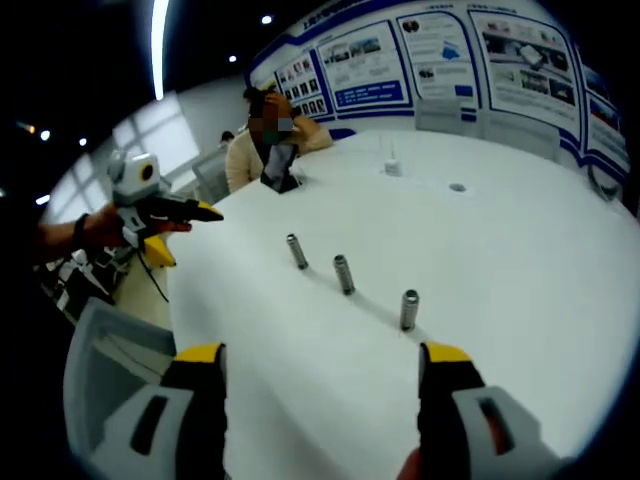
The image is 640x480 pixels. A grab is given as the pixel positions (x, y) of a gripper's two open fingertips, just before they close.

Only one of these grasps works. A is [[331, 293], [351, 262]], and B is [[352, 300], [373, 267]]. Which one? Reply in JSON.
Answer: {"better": "A", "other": "misses"}

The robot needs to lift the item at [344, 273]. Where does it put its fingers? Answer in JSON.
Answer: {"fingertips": [[333, 281], [356, 273]]}

